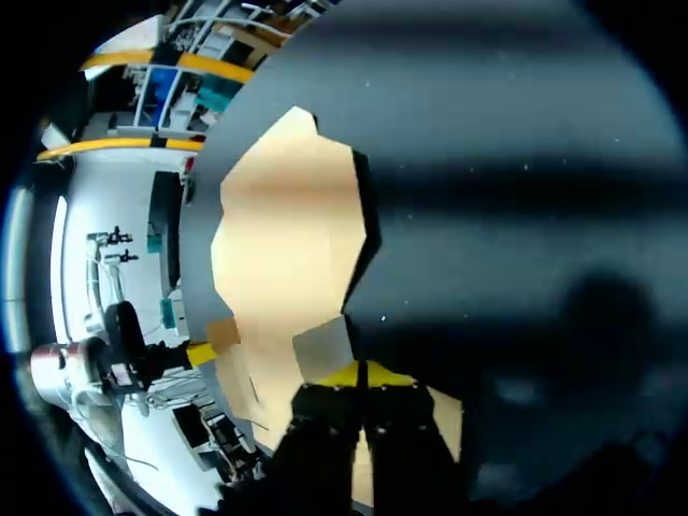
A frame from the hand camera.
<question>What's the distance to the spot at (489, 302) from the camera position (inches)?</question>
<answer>Roughly 3.8 inches.</answer>
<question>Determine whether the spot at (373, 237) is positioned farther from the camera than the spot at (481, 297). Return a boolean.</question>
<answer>True</answer>
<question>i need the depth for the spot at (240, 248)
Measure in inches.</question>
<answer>Roughly 9.2 inches.</answer>
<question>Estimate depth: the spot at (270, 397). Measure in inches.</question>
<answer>Roughly 9.1 inches.</answer>
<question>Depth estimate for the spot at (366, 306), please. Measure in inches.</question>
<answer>Roughly 5.5 inches.</answer>
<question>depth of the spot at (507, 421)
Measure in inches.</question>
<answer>Roughly 3.4 inches.</answer>
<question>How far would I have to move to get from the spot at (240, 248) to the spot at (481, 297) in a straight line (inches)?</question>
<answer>Roughly 9.6 inches.</answer>
